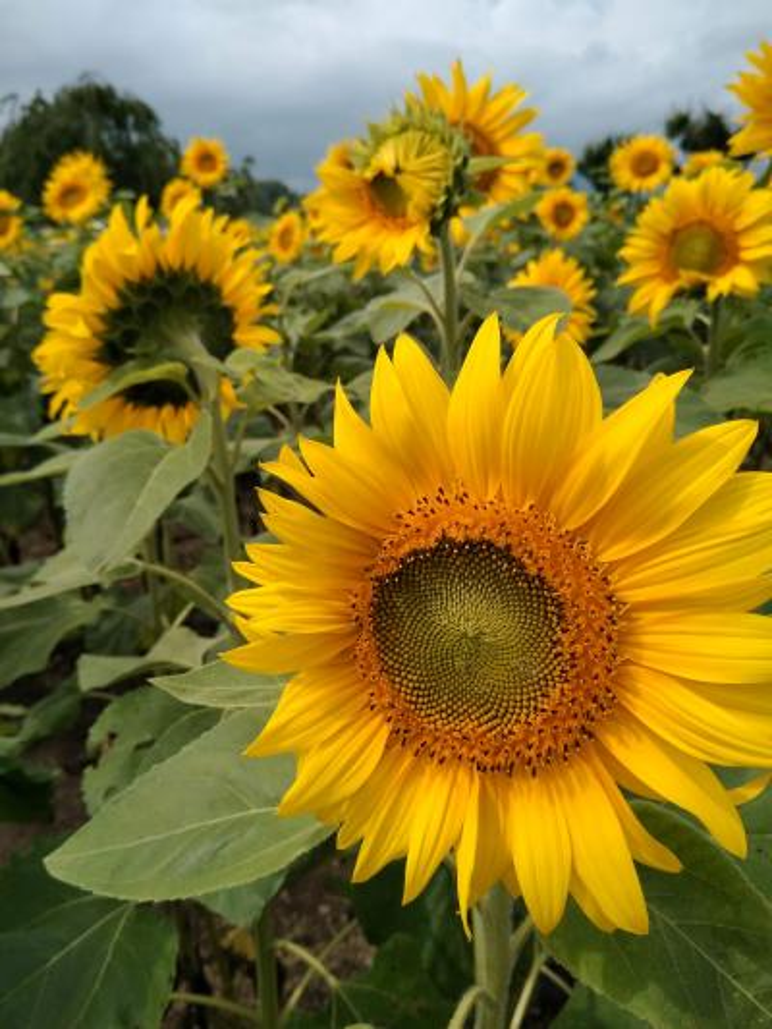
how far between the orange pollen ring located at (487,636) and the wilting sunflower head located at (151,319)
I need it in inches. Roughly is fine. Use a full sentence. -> A string stretched from the orange pollen ring located at (487,636) to the wilting sunflower head located at (151,319) would measure 19in.
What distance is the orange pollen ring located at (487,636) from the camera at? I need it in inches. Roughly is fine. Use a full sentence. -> Looking through the camera, the orange pollen ring located at (487,636) is about 24in away.
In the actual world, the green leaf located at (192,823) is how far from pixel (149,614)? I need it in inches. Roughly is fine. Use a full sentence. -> The segment joining the green leaf located at (192,823) and pixel (149,614) has a length of 29in.
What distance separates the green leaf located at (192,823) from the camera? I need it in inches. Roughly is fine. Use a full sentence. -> In camera coordinates, the green leaf located at (192,823) has a depth of 24in.
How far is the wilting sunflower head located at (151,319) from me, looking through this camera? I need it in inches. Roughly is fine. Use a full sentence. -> The range from the camera to the wilting sunflower head located at (151,319) is 39in.
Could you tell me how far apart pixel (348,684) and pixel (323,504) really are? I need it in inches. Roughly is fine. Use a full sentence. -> A string stretched from pixel (348,684) to pixel (323,504) would measure 3in.
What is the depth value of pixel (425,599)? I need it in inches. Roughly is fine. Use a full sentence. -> Along the camera's viewing axis, pixel (425,599) is 24in out.
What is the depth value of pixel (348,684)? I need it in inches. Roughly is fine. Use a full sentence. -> Seen from the camera, pixel (348,684) lies at a depth of 24in.
